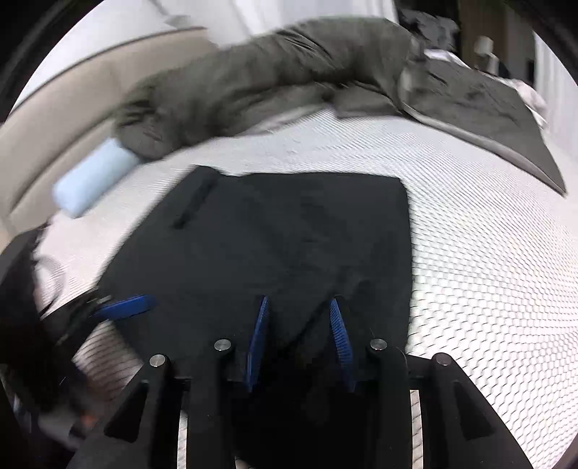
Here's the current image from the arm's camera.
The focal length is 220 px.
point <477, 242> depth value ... 17.7cm.
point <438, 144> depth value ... 32.3cm.
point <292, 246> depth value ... 19.4cm.
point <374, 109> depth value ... 44.5cm.
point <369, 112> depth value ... 45.0cm.
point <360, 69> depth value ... 45.7cm.
